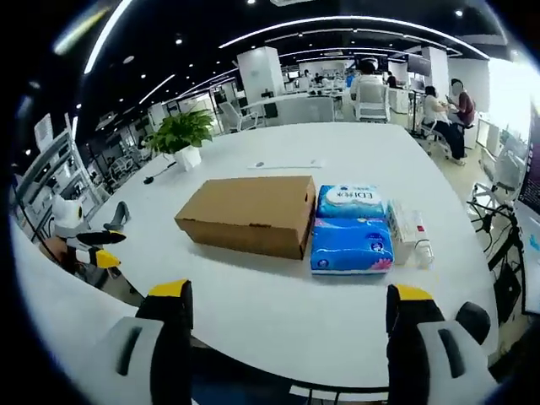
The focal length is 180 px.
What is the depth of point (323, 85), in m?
4.419
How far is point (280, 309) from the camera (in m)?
0.262
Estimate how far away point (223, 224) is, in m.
0.327
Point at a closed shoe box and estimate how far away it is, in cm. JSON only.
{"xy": [246, 213], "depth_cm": 32.8}
